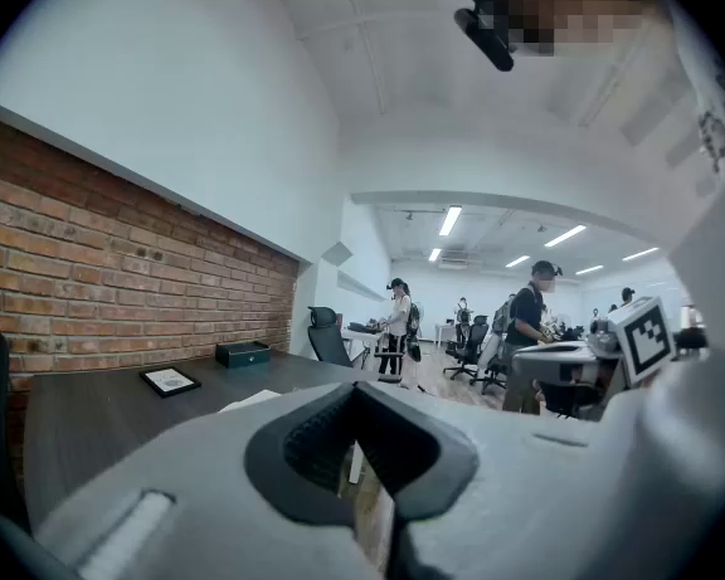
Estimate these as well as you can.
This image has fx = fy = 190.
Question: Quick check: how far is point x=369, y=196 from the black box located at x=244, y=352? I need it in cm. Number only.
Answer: 159.8

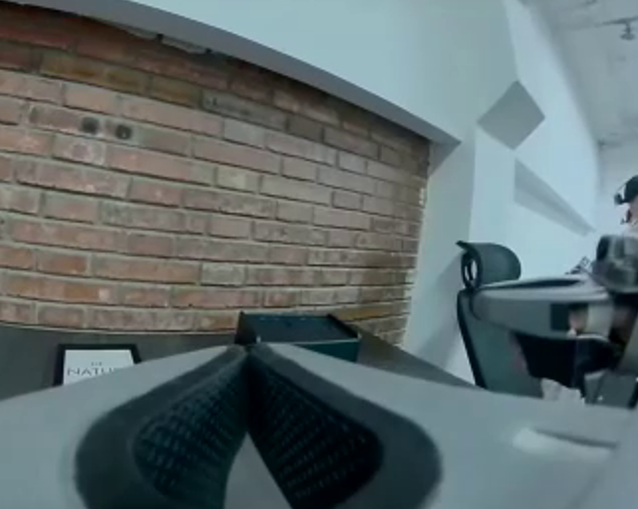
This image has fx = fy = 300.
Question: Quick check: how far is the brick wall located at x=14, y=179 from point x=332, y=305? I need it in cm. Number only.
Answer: 89.1

